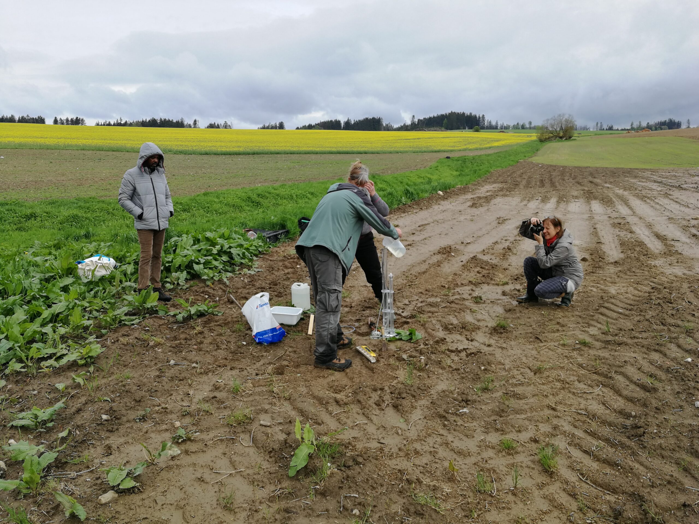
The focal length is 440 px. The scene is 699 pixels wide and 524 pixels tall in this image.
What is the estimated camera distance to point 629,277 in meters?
7.18

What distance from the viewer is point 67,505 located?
2818 millimetres

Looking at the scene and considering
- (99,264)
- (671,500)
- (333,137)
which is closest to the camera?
(671,500)

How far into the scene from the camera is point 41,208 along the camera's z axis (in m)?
12.4

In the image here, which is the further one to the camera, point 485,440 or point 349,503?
point 485,440

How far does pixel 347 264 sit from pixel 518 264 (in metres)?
4.92

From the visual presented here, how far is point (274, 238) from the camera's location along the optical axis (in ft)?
32.1

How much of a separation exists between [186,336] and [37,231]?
756cm

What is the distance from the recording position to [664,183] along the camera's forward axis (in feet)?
64.5

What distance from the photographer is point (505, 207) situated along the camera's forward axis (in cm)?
1438

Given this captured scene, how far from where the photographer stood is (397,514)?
2871 millimetres

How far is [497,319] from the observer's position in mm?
5871

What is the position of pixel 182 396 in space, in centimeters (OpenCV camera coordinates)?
(-161, 129, 421)

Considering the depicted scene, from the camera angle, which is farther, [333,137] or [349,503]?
[333,137]

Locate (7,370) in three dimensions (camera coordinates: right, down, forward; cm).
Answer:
(-353, 112, 452)

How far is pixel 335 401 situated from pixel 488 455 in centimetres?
141

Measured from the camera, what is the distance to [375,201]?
5621 mm

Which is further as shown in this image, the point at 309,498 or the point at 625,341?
the point at 625,341

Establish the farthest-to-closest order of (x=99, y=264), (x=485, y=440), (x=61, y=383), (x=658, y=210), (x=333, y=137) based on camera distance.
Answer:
1. (x=333, y=137)
2. (x=658, y=210)
3. (x=99, y=264)
4. (x=61, y=383)
5. (x=485, y=440)

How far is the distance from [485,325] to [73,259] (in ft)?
22.1

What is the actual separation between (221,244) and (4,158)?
92.2ft

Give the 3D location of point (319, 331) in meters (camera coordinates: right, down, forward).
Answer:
(-0.32, 0.73, 4.62)

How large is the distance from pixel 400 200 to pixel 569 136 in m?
75.0
